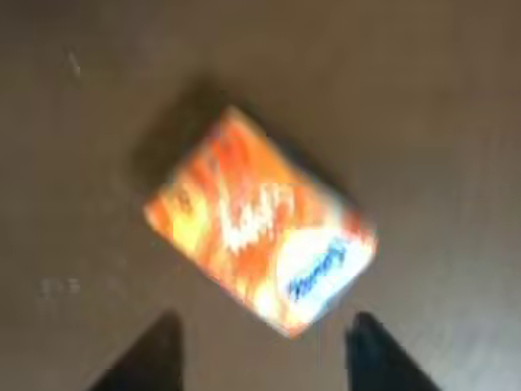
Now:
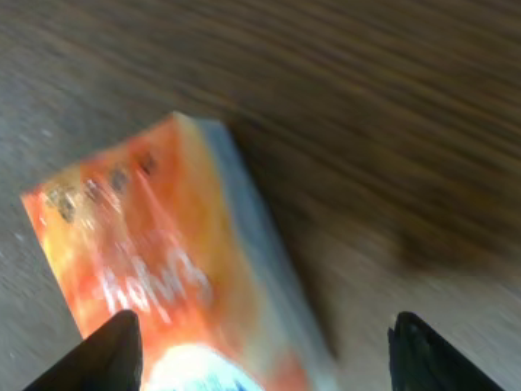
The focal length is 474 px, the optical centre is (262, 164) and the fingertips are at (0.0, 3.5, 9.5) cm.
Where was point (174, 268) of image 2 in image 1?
[266, 203]
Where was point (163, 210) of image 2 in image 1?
[247, 170]
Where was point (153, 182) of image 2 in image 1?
[234, 157]
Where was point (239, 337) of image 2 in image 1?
[319, 216]
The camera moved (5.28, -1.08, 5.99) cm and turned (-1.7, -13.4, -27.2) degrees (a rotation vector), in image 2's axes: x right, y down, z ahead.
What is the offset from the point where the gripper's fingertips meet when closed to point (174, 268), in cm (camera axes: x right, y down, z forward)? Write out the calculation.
In image 1: (266, 203)
Lens distortion: small
Without the rotation = (266, 203) rotated by (1.7, 13.4, 27.2) degrees = (359, 214)
Parallax in x = 359 - 174 = 185 px
Pixels from centre = 359 - 262 = 97 px
Depth = (focal length * move right - pixels from centre * move ahead) / parallax = (474 * 5.28 - 97 * 5.99) / 185 = (2502.72 - 581.03) / 185 = 1921.69 / 185 = 10.4 cm
Right of the camera = (x - centre x) * depth / focal length = (174 - 262) * 10.4 / 474 = -1.9 cm
Down from the camera = (y - centre y) * depth / focal length = (268 - 164) * 10.4 / 474 = 2.3 cm
From the fingertips = (right, down, depth) - fingertips = (-1.9, 2.3, 10.4) - (0.0, 3.5, 9.5) = (-1.9, -1.2, 0.9) cm
Would the fingertips close on that exact spot? maybe
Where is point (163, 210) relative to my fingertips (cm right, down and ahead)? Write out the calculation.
In image 1: (247, 170)
Lens distortion: small
Without the rotation = (247, 170) rotated by (1.7, 13.4, 27.2) degrees = (357, 175)
Parallax in x = 357 - 163 = 194 px
Pixels from centre = 357 - 262 = 95 px
Depth = (focal length * move right - pixels from centre * move ahead) / parallax = (474 * 5.28 - 95 * 5.99) / 194 = (2502.72 - 569.05) / 194 = 1933.67 / 194 = 10.0 cm
Right of the camera = (x - centre x) * depth / focal length = (163 - 262) * 10.0 / 474 = -2.1 cm
Down from the camera = (y - centre y) * depth / focal length = (210 - 164) * 10.0 / 474 = 1.0 cm
From the fingertips = (right, down, depth) - fingertips = (-2.1, 1.0, 10.0) - (0.0, 3.5, 9.5) = (-2.1, -2.5, 0.5) cm
Would the fingertips close on that exact spot? no
